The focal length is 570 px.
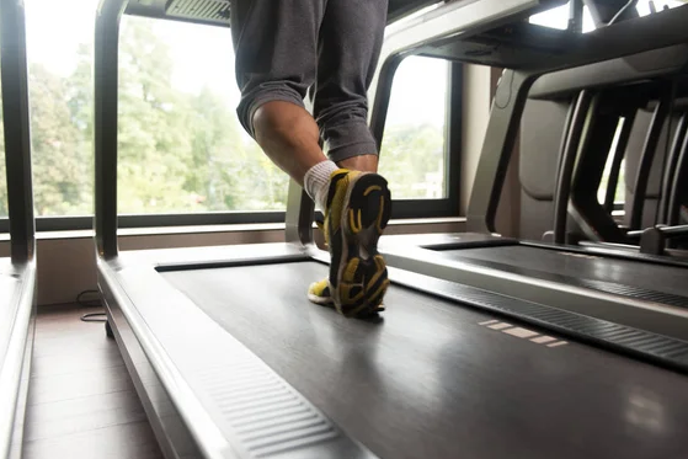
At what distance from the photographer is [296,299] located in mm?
1381

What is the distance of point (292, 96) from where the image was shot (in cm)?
114

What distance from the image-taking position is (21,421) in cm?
78

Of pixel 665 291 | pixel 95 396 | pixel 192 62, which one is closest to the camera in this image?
pixel 95 396

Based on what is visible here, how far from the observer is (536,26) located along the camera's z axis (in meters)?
2.05

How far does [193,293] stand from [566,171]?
1787 mm

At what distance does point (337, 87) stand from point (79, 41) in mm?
1595

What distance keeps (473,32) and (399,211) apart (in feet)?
5.60

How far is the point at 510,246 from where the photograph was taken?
242 cm

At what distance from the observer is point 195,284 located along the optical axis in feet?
5.19

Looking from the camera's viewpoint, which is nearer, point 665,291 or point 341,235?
point 341,235

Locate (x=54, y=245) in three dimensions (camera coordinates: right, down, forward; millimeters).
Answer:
(-1090, 60, 2121)

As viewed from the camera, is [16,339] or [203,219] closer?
[16,339]

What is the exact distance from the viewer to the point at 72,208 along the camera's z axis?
2445mm

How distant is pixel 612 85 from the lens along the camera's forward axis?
248cm

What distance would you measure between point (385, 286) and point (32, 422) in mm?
734

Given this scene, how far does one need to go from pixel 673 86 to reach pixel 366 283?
2308 millimetres

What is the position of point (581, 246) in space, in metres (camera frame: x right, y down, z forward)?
(0.99, 0.07, 2.36)

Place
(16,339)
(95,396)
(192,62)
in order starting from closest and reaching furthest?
(16,339)
(95,396)
(192,62)

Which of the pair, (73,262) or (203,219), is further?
(203,219)

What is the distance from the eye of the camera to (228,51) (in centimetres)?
271

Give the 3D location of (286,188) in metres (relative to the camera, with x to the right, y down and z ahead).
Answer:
(-0.30, -0.21, 2.96)

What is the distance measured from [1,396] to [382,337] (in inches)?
23.7
